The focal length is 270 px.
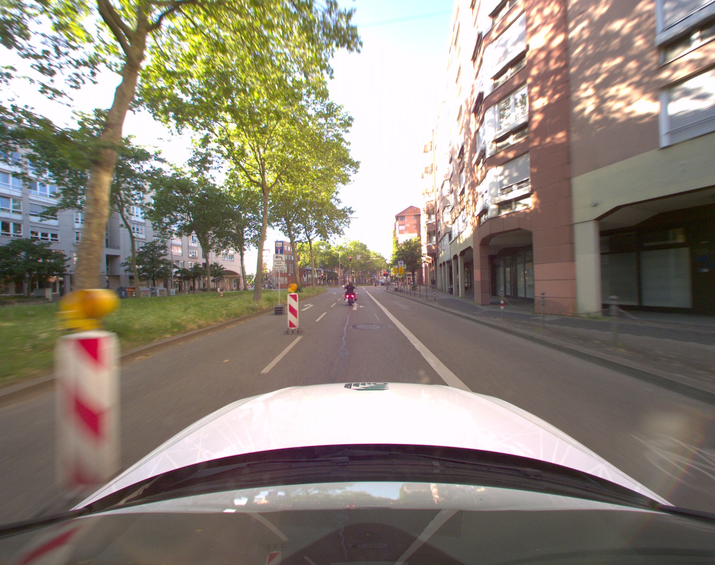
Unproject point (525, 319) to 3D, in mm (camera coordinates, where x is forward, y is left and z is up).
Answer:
(9147, -5556, -1305)

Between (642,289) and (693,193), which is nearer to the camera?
(693,193)

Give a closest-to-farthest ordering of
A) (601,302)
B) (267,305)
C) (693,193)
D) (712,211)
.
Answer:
(693,193)
(712,211)
(601,302)
(267,305)

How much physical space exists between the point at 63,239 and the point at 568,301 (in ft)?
173

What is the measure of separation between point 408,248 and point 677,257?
90.1 feet

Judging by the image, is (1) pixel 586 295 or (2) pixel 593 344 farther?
(1) pixel 586 295

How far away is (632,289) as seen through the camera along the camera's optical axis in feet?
32.1

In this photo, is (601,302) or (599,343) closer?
(599,343)

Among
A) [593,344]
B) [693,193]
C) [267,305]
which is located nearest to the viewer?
[593,344]

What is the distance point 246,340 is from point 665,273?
44.9ft

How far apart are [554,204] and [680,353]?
6.21m

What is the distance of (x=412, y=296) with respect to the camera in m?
24.6

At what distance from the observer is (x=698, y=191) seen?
22.0 ft

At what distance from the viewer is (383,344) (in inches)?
263

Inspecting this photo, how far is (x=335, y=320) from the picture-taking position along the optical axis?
10.7 m

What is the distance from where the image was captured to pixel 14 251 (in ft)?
85.0

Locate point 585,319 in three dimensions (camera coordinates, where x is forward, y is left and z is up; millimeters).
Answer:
(8471, -7061, -1218)

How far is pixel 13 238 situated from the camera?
30.3m

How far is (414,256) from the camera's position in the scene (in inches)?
1397

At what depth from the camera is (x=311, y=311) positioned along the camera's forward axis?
48.7 ft

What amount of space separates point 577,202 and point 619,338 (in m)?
4.95

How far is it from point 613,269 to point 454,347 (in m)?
8.76

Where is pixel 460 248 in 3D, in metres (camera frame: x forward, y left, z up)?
(19.53, -7.17, 2.32)
